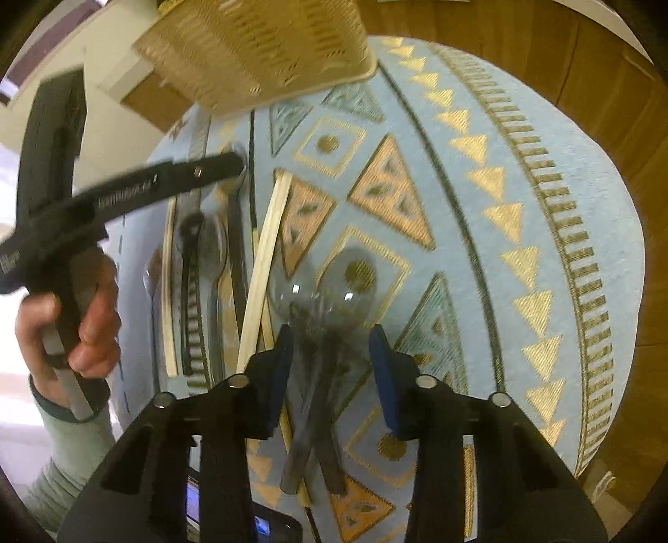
> distance from camera to the point at (293, 307)? Give it in cm. Format: JSON
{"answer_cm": 15.6}
> Camera-to-point at (345, 265) range? Give it in cm. Format: JSON
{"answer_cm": 15.1}
> Please tell me the depth of the point at (178, 364) as seen from the camera. Give it in cm. Format: JSON
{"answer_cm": 18.1}
> What's the distance from my viewpoint to the point at (452, 196)? Give it in cm. Format: JSON
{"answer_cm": 13.8}
> Work out whether the point at (210, 127) or the point at (354, 377) is the more distant one. Format: JSON
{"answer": "point at (210, 127)"}
> What depth does the camera see the point at (221, 417) at? Give it in cm. Format: JSON
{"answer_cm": 6.1}
> Distance from the point at (293, 307) to the point at (452, 196)? Give it in cm. Format: JSON
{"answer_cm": 11.8}
> Kindly provide the distance between the point at (345, 265) and the point at (354, 377). Give it in cm. Format: JSON
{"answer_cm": 6.5}
